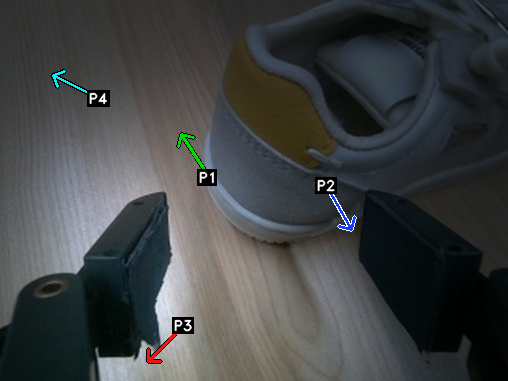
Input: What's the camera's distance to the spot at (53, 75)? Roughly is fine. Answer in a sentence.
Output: Looking through the camera, the spot at (53, 75) is about 16 centimeters away.
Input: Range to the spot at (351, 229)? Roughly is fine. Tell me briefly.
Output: The depth at the spot at (351, 229) is 14 centimeters.
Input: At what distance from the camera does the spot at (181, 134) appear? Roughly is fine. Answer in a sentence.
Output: From the viewpoint of this photo, the spot at (181, 134) is 15 centimeters away.
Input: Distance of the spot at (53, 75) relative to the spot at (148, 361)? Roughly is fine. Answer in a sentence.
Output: Taking depth into account, the spot at (148, 361) and the spot at (53, 75) are 14 centimeters apart.
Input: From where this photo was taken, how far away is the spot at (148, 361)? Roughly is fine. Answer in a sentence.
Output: From where the picture was taken, the spot at (148, 361) is about 11 centimeters away.
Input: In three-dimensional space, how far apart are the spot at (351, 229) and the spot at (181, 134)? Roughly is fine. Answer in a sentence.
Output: From the spot at (351, 229) to the spot at (181, 134) it is 8 centimeters.
